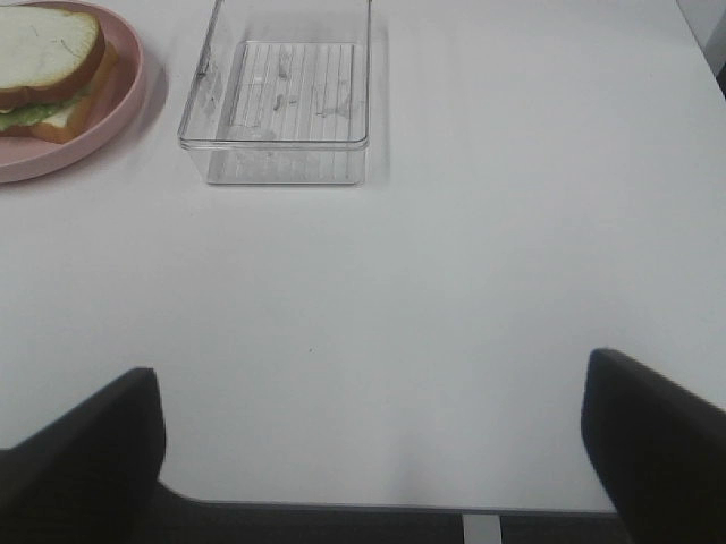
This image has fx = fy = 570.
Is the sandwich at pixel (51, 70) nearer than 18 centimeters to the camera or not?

no

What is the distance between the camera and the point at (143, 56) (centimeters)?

46.7

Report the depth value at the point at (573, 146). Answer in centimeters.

44.0

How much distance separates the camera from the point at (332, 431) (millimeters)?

318

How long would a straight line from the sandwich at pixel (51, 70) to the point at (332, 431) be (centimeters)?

34.4

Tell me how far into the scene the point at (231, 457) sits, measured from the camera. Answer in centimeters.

31.1

